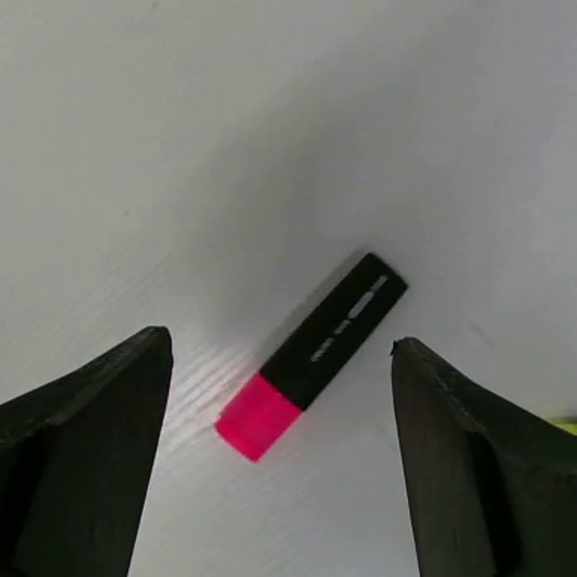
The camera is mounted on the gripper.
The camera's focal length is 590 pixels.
The pink highlighter on the left side of the tool? Answer in JSON.
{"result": false}
